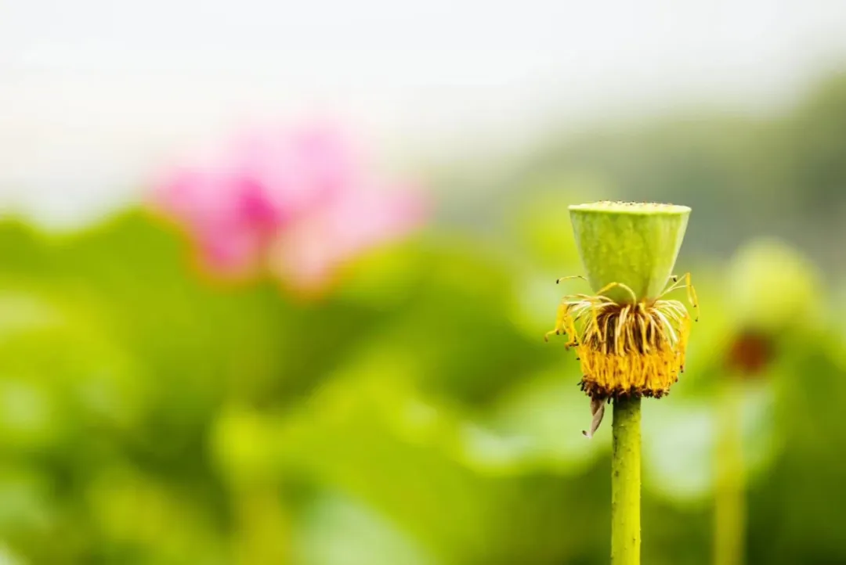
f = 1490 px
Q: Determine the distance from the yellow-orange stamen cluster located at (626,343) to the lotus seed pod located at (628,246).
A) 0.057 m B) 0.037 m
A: B)
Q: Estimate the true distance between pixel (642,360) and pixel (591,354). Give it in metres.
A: 0.018 m
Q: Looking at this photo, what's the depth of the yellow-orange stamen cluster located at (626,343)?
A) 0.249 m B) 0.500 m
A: B)
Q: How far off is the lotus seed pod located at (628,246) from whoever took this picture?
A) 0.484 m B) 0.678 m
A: A)
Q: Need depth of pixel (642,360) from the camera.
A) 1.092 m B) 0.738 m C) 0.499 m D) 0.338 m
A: C)
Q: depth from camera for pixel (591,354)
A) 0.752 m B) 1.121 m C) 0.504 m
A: C)
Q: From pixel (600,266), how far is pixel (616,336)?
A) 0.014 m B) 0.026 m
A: B)
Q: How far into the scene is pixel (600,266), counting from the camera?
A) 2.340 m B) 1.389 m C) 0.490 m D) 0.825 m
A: C)
